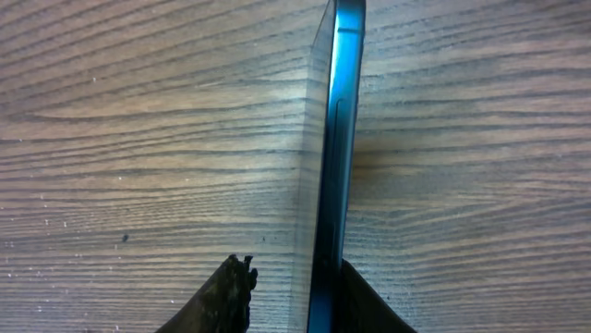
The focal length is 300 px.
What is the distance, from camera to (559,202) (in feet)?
0.441

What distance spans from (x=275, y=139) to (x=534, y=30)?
0.124 metres

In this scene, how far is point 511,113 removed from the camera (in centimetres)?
13.4

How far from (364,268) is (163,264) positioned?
0.111 meters

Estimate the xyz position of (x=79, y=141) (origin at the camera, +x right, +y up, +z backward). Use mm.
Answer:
(-122, 13, -170)

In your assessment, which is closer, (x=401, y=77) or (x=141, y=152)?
(x=401, y=77)

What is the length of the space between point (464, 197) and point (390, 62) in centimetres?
7.2

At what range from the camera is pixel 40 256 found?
18.4 cm

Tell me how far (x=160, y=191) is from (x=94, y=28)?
0.314 ft

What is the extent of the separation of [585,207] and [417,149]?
77 millimetres

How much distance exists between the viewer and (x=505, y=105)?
0.439 feet

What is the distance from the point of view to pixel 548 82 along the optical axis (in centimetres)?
13.0

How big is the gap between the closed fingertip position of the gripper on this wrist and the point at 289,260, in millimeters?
65

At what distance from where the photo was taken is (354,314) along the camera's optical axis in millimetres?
71

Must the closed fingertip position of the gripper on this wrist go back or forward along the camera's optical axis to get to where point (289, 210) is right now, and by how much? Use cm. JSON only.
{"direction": "forward", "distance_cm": 6.0}

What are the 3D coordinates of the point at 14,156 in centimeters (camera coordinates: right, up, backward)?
(-16.8, 0.5, -17.9)

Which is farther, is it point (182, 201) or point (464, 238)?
point (182, 201)

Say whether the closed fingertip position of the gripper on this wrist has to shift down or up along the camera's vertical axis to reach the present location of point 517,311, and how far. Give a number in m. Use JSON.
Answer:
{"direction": "down", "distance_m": 0.035}

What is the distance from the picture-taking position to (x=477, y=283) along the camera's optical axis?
144 mm

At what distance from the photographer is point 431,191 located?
5.62 inches

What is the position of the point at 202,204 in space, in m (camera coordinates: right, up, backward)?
(-0.049, -0.022, -0.163)

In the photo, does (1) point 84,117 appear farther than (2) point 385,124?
Yes

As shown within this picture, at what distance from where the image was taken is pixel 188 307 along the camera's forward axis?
62 mm

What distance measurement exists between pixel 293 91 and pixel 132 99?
3.49 inches

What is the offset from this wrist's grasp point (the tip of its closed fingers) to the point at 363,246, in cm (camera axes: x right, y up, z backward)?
(3.6, -0.6, -5.6)
